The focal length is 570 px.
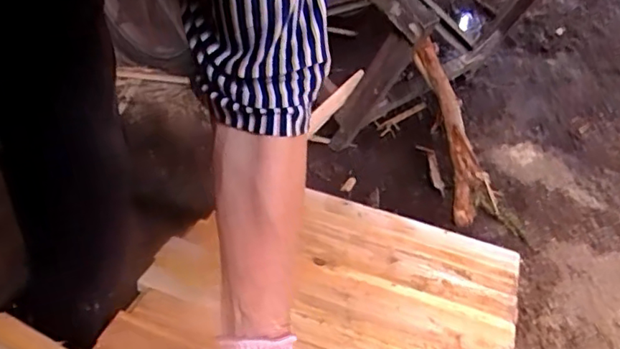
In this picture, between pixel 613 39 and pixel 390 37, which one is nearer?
pixel 390 37

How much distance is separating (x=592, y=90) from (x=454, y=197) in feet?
2.893

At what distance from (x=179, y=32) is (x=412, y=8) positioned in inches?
30.10

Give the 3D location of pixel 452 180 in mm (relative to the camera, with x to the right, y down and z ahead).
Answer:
(339, 15, 1363)

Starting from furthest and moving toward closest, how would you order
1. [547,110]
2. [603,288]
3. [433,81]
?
[547,110]
[433,81]
[603,288]

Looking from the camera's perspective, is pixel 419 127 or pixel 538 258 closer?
pixel 538 258

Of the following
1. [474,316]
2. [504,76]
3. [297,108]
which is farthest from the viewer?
[504,76]

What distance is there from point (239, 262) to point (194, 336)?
0.359 meters

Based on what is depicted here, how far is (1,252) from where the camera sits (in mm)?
1099

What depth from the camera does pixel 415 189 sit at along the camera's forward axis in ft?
4.497

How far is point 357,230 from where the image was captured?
0.925 metres

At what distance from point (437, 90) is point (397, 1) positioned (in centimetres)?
38.9

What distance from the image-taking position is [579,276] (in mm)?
1123

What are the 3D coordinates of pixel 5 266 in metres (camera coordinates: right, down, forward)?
(-0.574, 0.174, 1.079)

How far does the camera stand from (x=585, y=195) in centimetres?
139.3

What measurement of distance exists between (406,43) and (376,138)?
0.388 metres

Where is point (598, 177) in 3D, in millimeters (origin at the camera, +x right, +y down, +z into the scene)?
(739, 8, 1467)

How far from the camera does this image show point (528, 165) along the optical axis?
1488 mm

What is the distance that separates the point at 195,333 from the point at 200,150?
0.699 meters

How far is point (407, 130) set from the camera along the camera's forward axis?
1.590m

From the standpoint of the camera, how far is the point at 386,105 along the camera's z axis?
1.505 meters

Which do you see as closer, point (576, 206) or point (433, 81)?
point (576, 206)

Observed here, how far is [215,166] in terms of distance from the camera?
42.0 cm
